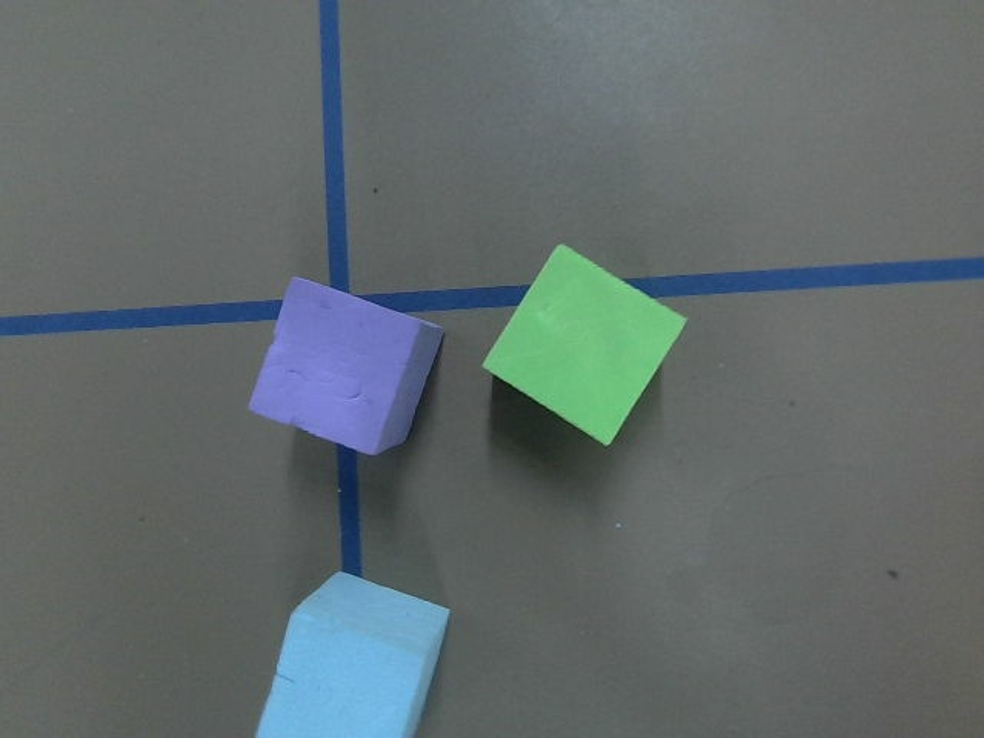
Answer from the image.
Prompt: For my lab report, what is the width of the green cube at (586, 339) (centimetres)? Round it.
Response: 6 centimetres

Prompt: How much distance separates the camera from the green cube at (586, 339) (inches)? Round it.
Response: 11 inches

